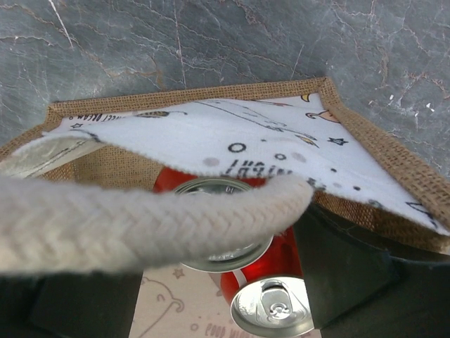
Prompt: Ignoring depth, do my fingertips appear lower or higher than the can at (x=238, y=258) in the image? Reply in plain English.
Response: In the image, the fingertips appear higher than the can at (x=238, y=258).

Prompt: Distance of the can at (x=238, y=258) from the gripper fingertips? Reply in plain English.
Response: Right now, the can at (x=238, y=258) is 3.2 cm from the gripper tips.

